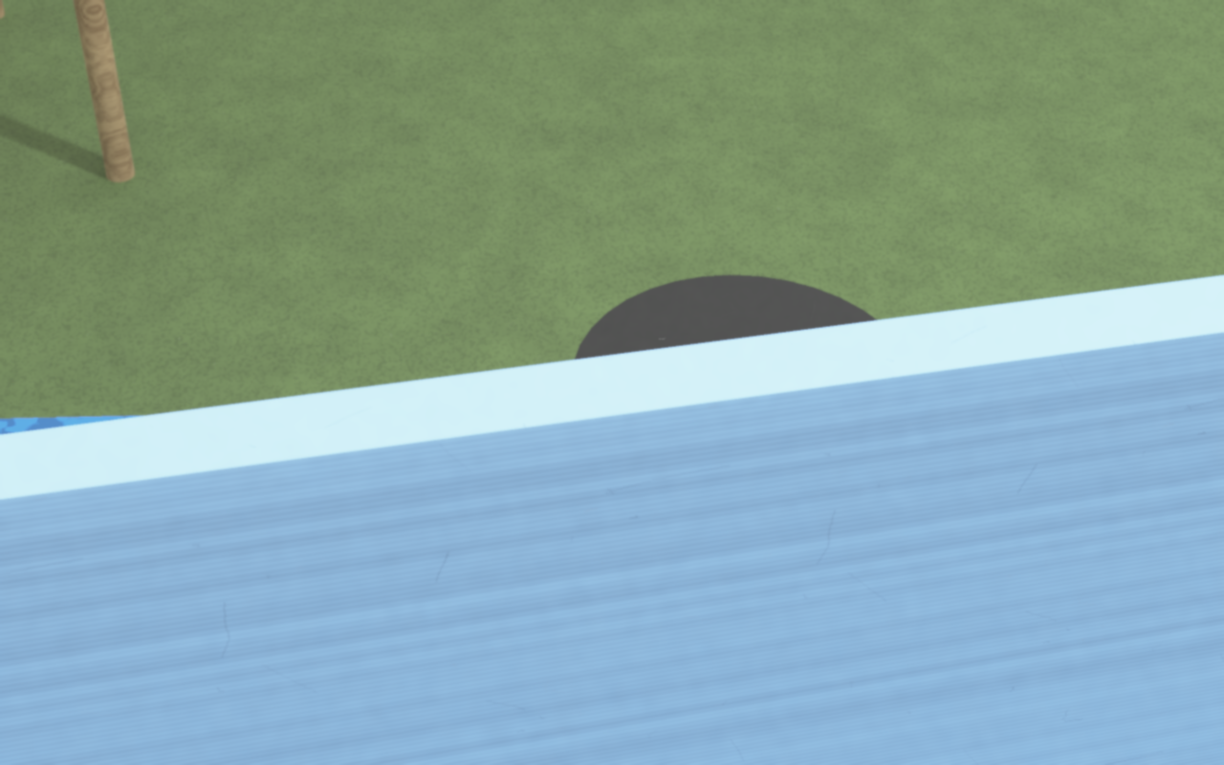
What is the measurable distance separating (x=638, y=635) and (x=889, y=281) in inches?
61.68

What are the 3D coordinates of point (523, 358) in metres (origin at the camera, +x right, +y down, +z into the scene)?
(-0.079, -0.022, 1.611)

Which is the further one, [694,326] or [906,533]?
[694,326]

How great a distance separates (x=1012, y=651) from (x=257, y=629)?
0.08m

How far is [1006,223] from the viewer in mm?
1788

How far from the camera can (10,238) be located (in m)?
1.73

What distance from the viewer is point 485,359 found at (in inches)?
63.32

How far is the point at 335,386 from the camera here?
1.57m

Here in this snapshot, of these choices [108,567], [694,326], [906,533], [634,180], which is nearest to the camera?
[108,567]

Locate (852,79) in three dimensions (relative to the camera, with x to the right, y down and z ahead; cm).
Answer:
(26.7, -33.6, 198.9)

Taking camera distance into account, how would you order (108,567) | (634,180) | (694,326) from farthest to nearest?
(634,180) > (694,326) > (108,567)

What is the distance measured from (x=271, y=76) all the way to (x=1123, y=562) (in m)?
1.87

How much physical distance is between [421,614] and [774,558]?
0.109 ft

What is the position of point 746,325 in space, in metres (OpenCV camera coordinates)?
(0.018, -0.008, 0.242)

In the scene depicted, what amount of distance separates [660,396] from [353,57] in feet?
6.24

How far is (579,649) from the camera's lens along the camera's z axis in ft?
0.56

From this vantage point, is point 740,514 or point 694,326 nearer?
point 740,514

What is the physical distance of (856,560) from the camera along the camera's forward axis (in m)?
0.17

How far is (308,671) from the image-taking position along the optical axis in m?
0.16

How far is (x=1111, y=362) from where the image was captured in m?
0.16

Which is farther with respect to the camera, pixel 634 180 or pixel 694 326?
pixel 634 180

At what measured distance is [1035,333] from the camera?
16.1 centimetres
